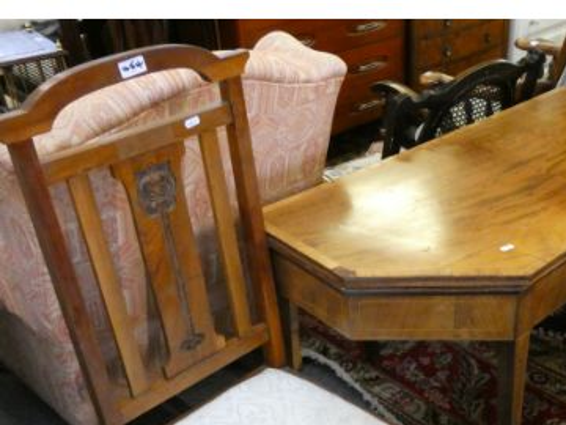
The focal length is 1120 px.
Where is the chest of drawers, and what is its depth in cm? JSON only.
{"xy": [346, 43], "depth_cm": 369.1}
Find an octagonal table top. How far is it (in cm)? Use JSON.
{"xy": [488, 199], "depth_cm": 200.1}
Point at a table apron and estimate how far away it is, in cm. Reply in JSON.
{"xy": [469, 306], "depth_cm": 182.7}
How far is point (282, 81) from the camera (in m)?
2.125
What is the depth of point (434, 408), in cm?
249.9
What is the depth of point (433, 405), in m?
2.508
